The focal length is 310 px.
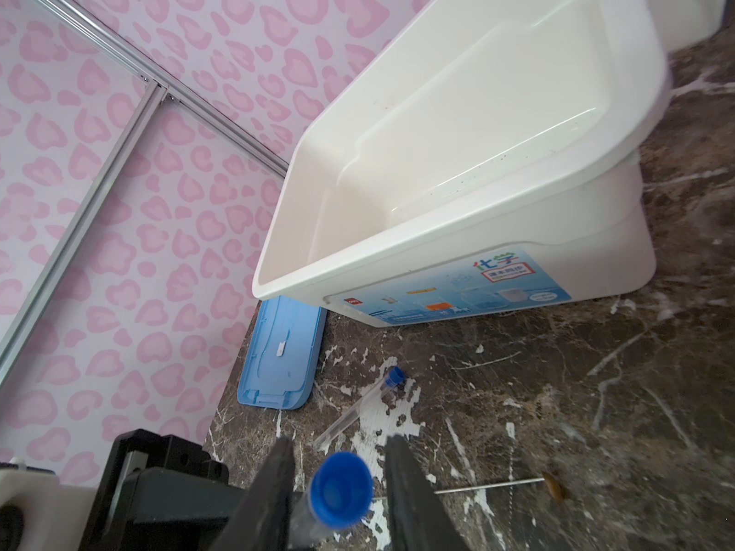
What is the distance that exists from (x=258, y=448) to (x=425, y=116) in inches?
20.72

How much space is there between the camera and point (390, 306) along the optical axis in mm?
314

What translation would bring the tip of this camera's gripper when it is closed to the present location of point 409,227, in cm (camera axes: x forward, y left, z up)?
(8.0, -3.3, 7.5)

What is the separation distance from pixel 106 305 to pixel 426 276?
715 mm

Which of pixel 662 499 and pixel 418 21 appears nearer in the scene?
pixel 662 499

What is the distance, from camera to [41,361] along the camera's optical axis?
542mm

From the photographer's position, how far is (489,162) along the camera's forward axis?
381mm

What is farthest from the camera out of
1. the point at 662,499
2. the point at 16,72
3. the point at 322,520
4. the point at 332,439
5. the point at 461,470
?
the point at 16,72

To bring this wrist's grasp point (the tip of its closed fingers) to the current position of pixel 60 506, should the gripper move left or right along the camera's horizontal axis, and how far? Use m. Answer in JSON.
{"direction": "left", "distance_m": 0.110}

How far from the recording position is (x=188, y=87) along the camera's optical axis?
26.97 inches

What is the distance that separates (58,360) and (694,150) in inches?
37.44

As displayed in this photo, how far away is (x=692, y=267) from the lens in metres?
0.229

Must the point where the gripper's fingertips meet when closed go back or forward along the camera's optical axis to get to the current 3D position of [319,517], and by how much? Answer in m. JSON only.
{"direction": "back", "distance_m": 0.019}

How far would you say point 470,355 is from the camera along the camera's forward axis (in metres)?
0.311

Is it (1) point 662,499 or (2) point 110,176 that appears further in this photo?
(2) point 110,176

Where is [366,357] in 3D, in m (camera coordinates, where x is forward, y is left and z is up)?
(0.411, 0.004, -0.102)

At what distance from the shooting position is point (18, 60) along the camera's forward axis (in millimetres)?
521

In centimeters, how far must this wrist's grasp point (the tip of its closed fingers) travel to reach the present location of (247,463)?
52.2

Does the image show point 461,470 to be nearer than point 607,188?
No

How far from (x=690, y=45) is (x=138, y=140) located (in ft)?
2.855

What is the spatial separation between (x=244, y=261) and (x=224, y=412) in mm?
355

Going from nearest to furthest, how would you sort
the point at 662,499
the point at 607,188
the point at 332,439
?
the point at 607,188 < the point at 662,499 < the point at 332,439

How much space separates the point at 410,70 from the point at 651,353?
11.64 inches

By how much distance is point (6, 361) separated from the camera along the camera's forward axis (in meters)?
0.492

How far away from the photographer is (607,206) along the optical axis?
15.8 cm

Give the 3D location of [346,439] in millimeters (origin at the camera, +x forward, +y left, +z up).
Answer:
(379, 28, -190)

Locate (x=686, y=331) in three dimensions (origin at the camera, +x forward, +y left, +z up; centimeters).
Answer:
(21.8, -20.2, -3.3)
